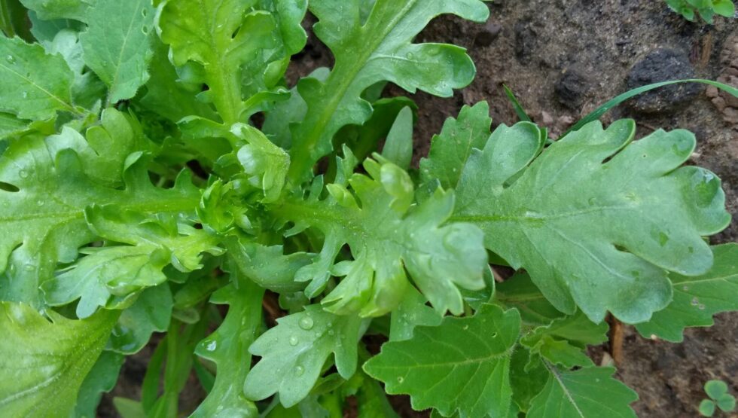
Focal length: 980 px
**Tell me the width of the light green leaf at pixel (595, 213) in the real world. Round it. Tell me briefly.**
roughly 0.05 metres

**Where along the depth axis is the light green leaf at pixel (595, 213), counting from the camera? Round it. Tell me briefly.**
Roughly 0.24 metres.

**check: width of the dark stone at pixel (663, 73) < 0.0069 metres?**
nope

